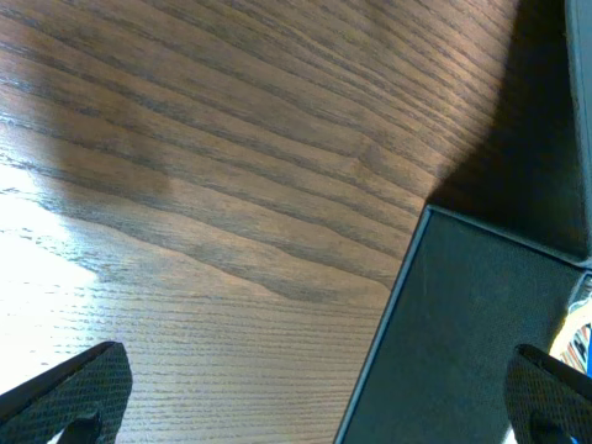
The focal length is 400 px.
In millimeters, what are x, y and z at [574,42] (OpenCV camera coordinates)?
(108, -70, 148)

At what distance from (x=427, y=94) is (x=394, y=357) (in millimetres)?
133

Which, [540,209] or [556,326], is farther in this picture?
[540,209]

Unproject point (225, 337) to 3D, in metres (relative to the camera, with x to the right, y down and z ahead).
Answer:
(-0.031, 0.051, 0.180)

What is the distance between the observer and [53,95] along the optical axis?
12.7cm

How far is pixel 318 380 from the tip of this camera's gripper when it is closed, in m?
0.128

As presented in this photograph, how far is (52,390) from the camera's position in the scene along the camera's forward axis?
2.84 inches

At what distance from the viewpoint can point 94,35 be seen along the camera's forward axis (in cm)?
12.6

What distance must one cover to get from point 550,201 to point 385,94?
0.152 m

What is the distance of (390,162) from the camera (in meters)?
0.186

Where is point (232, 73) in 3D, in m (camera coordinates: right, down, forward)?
(-0.023, -0.054, 0.146)

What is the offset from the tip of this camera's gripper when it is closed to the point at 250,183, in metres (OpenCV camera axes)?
(-0.022, -0.050, 0.067)

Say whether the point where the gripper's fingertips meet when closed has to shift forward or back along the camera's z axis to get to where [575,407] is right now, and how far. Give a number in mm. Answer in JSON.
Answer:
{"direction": "back", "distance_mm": 28}

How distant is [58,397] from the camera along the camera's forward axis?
2.89 inches

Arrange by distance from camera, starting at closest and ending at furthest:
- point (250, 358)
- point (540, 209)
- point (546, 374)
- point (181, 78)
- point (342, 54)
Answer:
1. point (546, 374)
2. point (181, 78)
3. point (342, 54)
4. point (250, 358)
5. point (540, 209)

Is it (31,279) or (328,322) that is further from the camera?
(328,322)

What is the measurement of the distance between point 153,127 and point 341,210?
0.086 metres

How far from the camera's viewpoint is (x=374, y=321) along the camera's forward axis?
0.709 feet

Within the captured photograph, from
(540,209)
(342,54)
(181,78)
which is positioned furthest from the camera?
(540,209)

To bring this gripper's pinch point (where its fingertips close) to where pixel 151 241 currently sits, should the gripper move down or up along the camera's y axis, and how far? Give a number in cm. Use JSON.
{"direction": "up", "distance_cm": 2.7}

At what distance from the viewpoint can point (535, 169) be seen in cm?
23.2

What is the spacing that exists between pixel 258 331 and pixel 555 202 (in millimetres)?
208

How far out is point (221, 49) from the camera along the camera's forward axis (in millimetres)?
142

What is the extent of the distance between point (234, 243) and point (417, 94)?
0.348 feet

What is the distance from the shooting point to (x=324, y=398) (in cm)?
21.9

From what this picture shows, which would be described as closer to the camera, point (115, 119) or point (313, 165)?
point (115, 119)

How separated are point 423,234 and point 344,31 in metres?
0.105
